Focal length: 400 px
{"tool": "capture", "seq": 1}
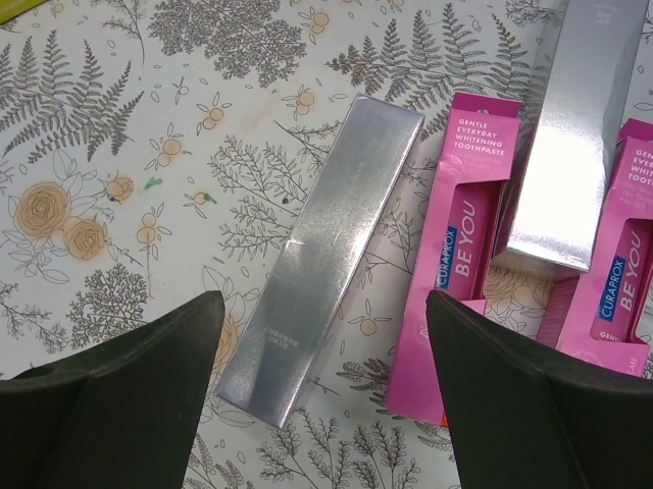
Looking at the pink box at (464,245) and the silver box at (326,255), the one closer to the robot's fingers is the silver box.
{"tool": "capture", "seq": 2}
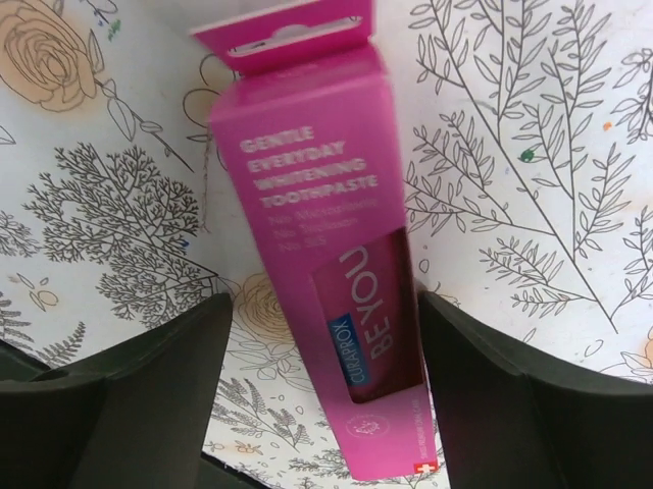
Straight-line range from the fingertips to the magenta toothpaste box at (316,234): 6.1 cm.
